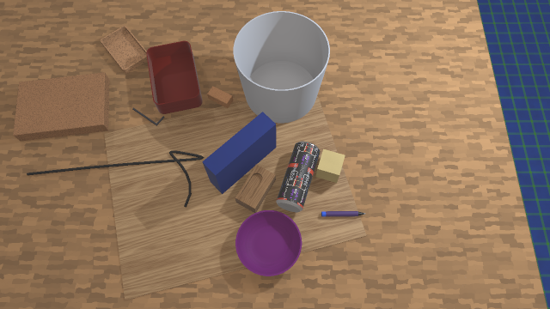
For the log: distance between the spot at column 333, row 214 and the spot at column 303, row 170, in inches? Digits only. 4
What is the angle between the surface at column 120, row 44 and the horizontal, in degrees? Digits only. 0
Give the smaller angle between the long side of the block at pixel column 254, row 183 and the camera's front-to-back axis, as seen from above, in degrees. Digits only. 30
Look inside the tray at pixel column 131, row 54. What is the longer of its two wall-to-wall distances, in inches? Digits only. 4
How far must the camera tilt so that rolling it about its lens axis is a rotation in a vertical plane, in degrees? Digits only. 67
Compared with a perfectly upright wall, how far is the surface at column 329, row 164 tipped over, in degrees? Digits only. 90
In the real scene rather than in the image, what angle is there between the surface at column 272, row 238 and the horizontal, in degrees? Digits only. 0
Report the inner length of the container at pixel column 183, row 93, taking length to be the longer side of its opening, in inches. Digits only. 6
